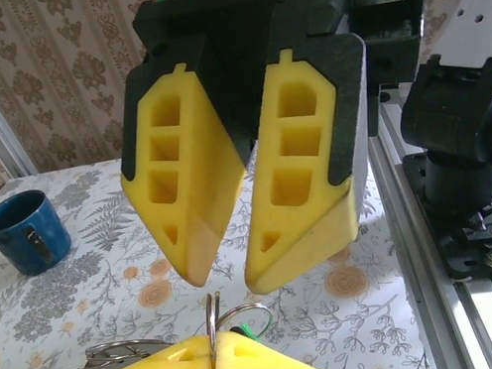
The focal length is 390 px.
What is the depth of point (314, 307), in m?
0.358
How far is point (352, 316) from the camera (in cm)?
34.0
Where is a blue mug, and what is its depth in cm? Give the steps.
Location: (24, 227)
Edges: (4, 254), (54, 210)
Size in the image = √((54 - 4)² + (254 - 210)²) = 67 px
True size ≈ 8.3 cm
Distance = focal length × true size / size in the image = 390 × 8.3 / 67 = 48.3 cm
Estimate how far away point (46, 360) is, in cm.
40.1
